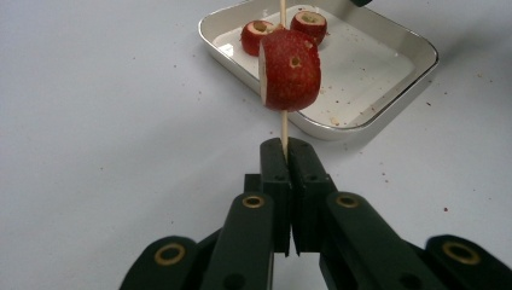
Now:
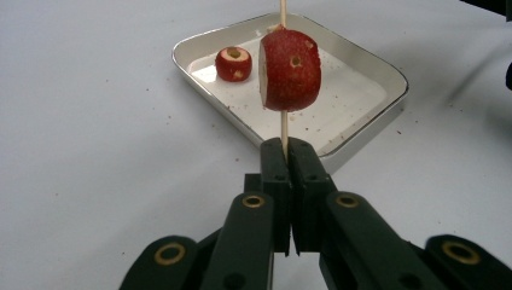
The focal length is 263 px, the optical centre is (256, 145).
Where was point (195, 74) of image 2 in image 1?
[221, 49]
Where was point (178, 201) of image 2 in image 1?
[217, 172]
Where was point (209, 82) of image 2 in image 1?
[236, 57]
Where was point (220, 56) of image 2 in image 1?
[246, 29]
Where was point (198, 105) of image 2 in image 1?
[227, 80]
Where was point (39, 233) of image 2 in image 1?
[91, 203]
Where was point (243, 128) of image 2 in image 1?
hidden
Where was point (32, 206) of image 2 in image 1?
[81, 178]
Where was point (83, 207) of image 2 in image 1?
[129, 178]
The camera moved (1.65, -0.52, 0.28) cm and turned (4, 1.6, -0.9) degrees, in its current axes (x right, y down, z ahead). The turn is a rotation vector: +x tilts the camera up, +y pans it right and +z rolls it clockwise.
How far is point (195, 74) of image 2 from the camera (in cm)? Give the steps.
Match in image 1: (221, 49)
Lens distortion: small
With the camera's turn undone = (221, 49) rotated by (-4, -1.6, 0.9) degrees = (216, 68)
Shift in x = 216 − 195 = 21 px
Pixels from centre = 216 − 256 = -40 px
Depth = (focal length × move right − pixels from centre × move ahead) / shift = (263 × 1.65 − (-40) × 0.28) / 21 = (433.95 − (-11.2)) / 21 = 445.15 / 21 = 21.2 cm
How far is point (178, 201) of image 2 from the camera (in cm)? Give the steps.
Match in image 1: (217, 172)
Lens distortion: small
With the camera's turn undone = (217, 172) rotated by (-4, -1.6, 0.9) degrees = (208, 190)
Shift in x = 208 − 178 = 30 px
Pixels from centre = 208 − 256 = -48 px
Depth = (focal length × move right − pixels from centre × move ahead) / shift = (263 × 1.65 − (-48) × 0.28) / 30 = (433.95 − (-13.44)) / 30 = 447.39 / 30 = 14.9 cm
